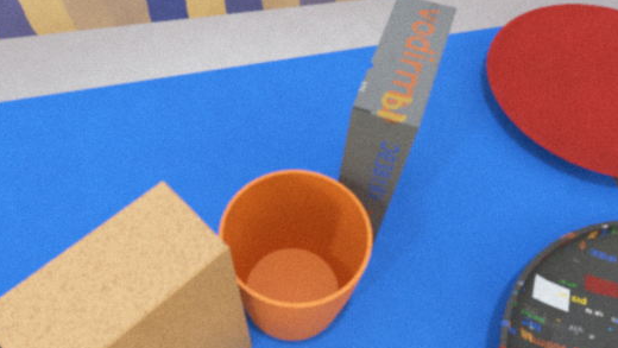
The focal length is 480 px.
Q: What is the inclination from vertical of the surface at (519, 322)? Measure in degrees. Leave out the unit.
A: 55
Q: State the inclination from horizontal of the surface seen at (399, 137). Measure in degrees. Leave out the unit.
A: 90
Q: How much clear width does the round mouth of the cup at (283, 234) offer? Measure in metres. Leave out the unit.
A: 0.066
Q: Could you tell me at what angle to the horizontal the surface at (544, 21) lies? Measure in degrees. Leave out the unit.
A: 23
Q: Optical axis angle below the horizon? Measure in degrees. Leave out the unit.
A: 56
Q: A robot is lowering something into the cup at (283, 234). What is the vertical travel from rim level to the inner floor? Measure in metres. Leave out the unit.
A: 0.075
